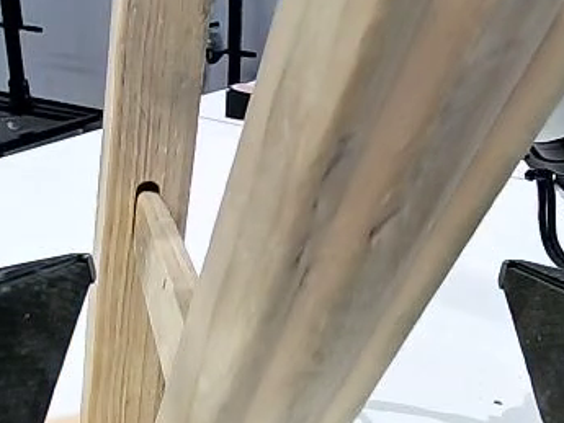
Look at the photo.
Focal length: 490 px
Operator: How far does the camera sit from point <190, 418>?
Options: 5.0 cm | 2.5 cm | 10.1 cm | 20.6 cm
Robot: 10.1 cm
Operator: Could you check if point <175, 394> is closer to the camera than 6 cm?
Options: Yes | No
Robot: No
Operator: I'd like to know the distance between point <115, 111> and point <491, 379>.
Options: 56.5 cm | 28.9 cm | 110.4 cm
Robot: 28.9 cm
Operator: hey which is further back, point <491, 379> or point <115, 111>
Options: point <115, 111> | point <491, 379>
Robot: point <491, 379>
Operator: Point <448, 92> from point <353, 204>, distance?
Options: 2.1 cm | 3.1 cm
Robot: 2.1 cm
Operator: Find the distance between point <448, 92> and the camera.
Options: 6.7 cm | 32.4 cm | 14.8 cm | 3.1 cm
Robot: 6.7 cm
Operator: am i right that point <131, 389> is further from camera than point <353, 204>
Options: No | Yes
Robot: Yes
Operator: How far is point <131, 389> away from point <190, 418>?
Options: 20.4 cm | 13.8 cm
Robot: 13.8 cm
